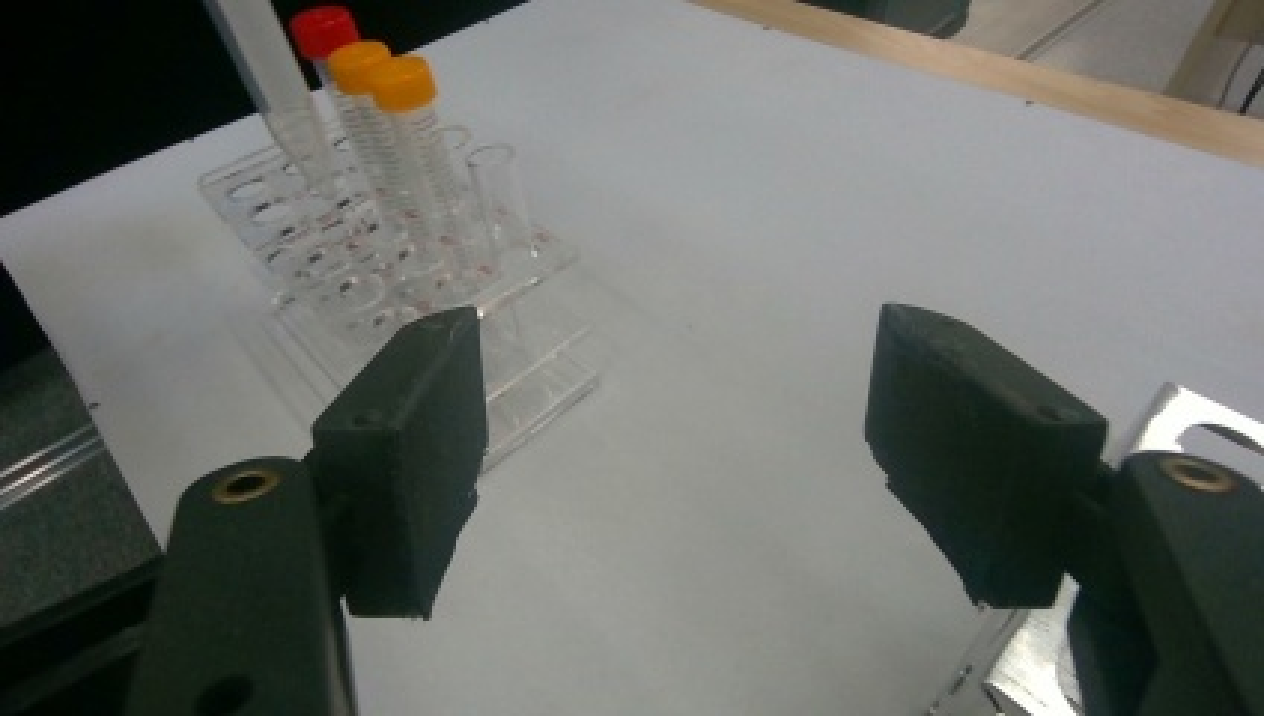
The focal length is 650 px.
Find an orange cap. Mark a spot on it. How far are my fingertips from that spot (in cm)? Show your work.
Where the fingertips would meet: pixel (683, 396), depth ≈ 11.2 cm
Orange cap: pixel (400, 82), depth ≈ 20.7 cm
Forward = object depth - fingertip depth = 20.7 - 11.2 = 9.5 cm
Right of the fingertips ≈ -8.3 cm
Down from the fingertips ≈ -9.5 cm
Total distance = sqrt(forward^2 + right^2 + down^2) = sqrt(9.5^2 + (-8.3)^2 + (-9.5)^2) = 15.8 cm
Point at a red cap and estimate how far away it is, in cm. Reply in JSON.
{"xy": [332, 34], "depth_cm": 23.1}
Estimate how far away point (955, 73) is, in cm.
46.8
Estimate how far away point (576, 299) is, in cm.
31.0
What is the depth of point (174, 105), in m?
0.849
